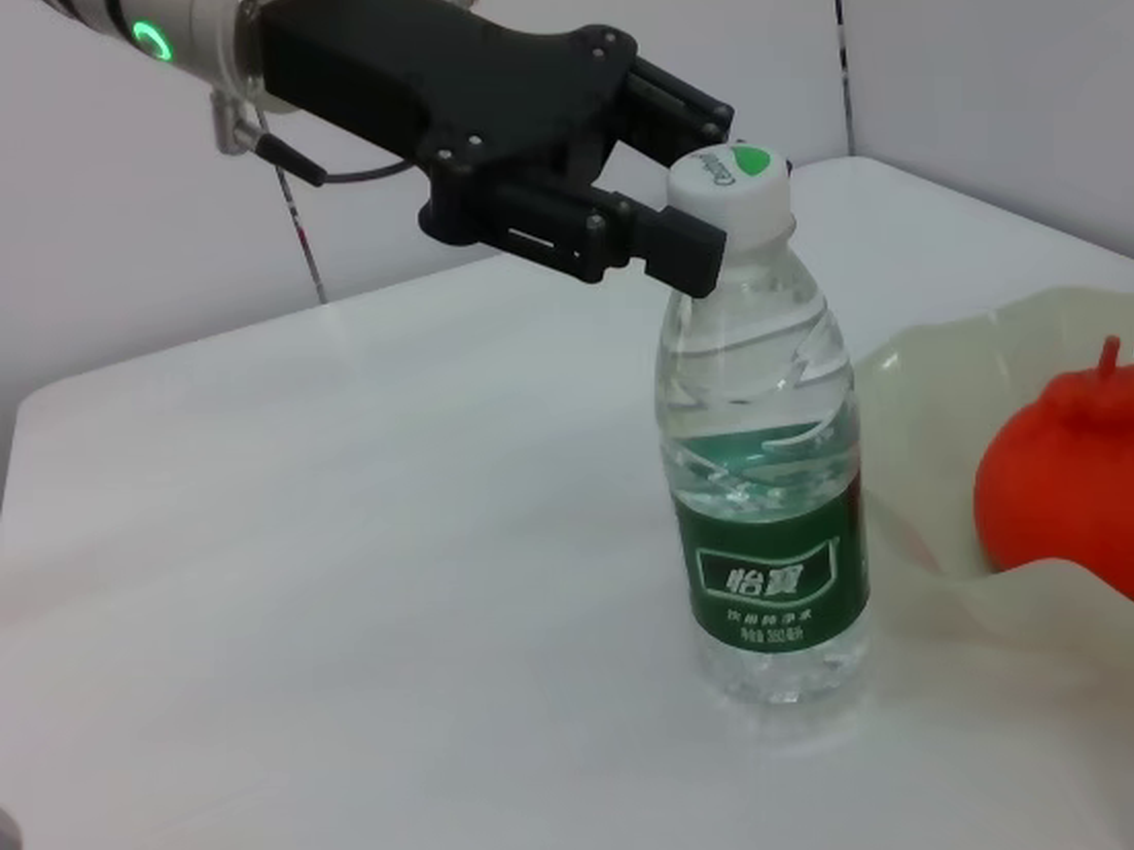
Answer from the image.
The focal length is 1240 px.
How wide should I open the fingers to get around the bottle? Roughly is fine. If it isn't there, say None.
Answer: 6cm
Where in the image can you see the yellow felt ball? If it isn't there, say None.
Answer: None
